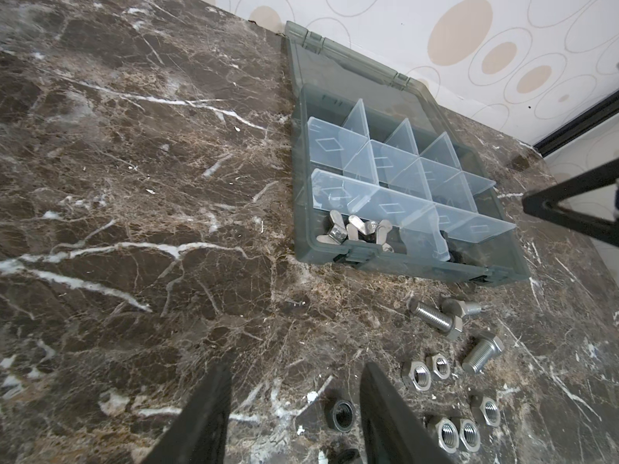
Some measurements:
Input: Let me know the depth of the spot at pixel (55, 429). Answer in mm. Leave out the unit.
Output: 142
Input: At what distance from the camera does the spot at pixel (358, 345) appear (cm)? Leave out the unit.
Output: 24.8
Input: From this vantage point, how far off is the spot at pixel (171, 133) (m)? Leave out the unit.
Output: 0.256
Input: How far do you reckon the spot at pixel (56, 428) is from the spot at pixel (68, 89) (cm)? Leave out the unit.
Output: 25.8
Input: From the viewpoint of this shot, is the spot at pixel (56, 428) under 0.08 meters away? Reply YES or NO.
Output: NO.
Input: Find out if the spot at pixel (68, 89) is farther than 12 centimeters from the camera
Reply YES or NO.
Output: YES.
